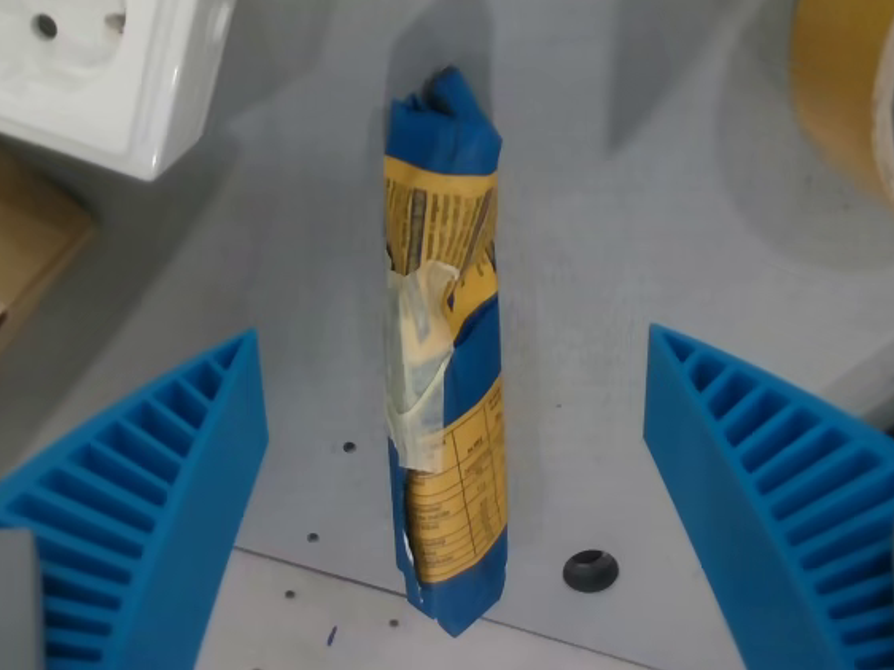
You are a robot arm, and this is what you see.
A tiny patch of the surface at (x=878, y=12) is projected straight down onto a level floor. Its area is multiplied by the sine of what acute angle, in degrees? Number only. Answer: 0
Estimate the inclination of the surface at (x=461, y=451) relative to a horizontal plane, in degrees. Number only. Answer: 45
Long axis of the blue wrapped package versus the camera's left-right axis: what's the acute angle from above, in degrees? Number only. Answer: 89
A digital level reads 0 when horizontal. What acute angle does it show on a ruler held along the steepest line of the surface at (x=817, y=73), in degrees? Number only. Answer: 89
